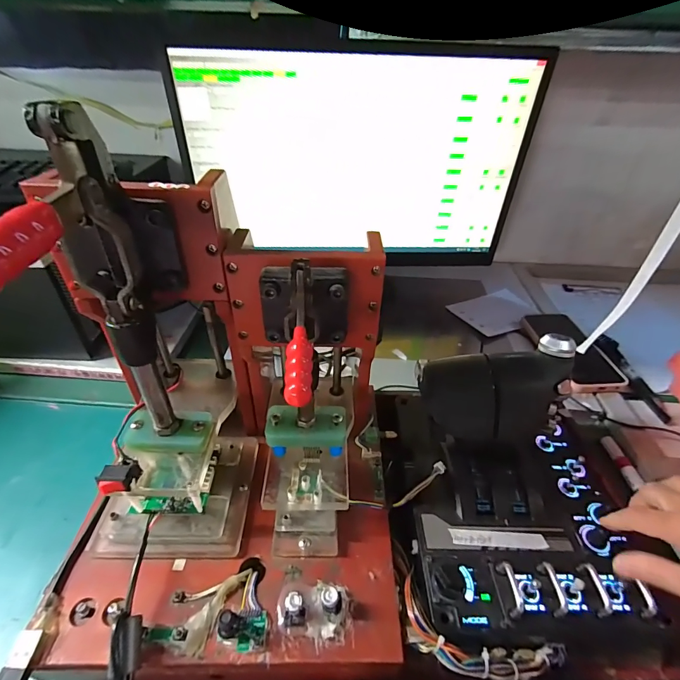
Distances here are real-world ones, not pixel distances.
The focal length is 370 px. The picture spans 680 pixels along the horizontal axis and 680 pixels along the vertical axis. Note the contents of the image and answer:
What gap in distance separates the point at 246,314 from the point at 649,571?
12.79 inches

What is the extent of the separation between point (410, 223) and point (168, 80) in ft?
1.275

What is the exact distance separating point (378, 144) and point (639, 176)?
521mm

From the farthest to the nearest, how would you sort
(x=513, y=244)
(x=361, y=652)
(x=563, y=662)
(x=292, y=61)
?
(x=513, y=244), (x=292, y=61), (x=563, y=662), (x=361, y=652)

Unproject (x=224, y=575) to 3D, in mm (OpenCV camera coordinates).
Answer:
(-86, 174, 276)

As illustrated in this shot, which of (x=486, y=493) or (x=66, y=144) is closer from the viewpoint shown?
(x=66, y=144)

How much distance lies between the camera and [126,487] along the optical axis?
10.11 inches

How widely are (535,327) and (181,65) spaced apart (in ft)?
2.064

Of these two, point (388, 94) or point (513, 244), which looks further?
point (513, 244)

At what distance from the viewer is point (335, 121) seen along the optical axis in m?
0.528

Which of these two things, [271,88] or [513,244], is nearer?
[271,88]

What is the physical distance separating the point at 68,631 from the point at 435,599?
0.826 ft

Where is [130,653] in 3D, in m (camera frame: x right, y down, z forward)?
(-0.128, 0.191, 0.226)

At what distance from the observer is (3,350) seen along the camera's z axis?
23.23 inches

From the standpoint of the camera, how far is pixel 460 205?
597 mm

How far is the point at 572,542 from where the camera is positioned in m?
0.311

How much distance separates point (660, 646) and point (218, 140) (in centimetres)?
71.2

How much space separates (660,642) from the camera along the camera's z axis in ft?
0.965

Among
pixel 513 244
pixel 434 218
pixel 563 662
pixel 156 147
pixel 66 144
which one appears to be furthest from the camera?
pixel 513 244

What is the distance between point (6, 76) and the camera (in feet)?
2.149

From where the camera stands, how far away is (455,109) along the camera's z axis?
1.687 feet

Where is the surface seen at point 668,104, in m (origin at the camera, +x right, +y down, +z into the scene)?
(0.561, -0.402, 0.635)

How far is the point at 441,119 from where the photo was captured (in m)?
0.525
